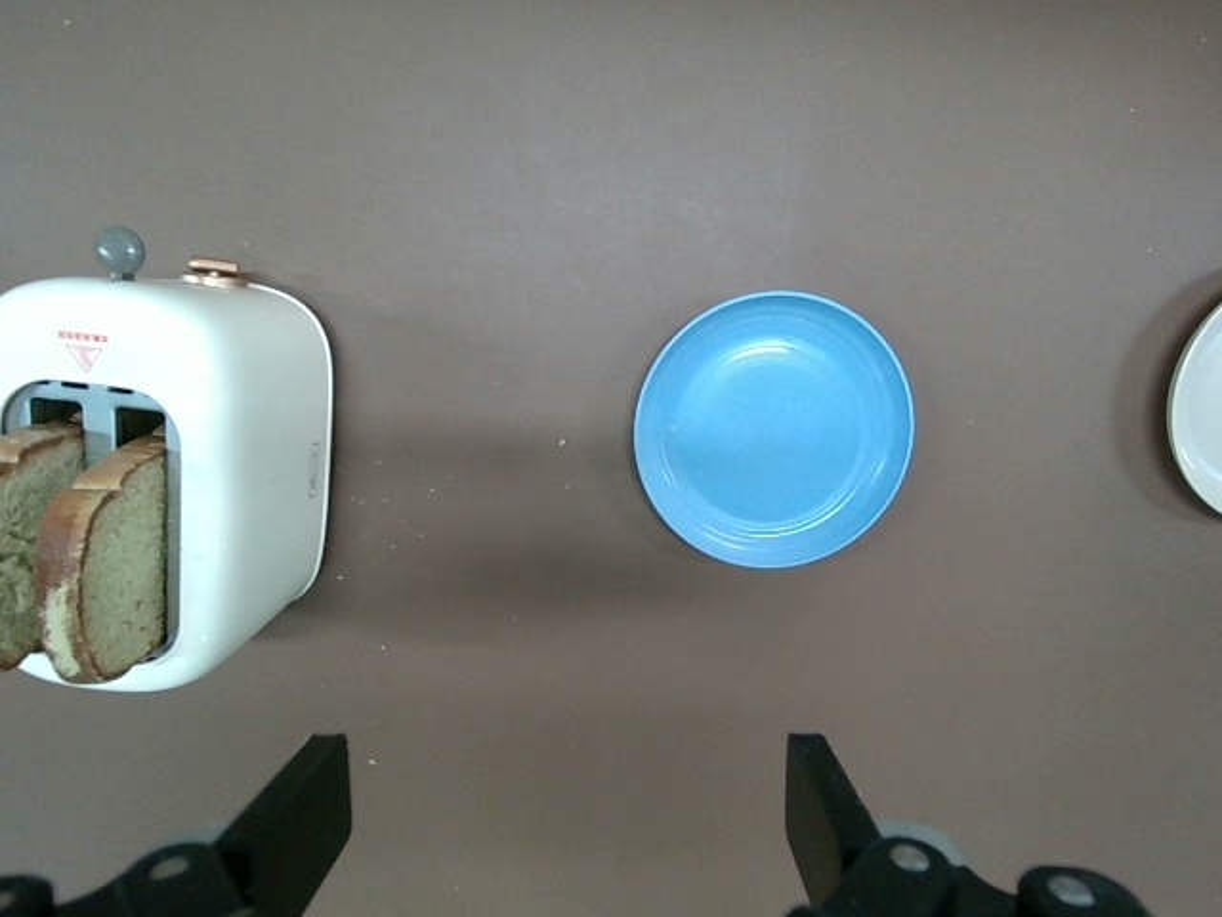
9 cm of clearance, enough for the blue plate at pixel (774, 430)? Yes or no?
no
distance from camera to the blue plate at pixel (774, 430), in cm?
Maybe 54.0 cm.
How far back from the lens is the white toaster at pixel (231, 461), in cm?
Around 39.0 cm.
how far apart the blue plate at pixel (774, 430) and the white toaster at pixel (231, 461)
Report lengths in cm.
~35.3 cm
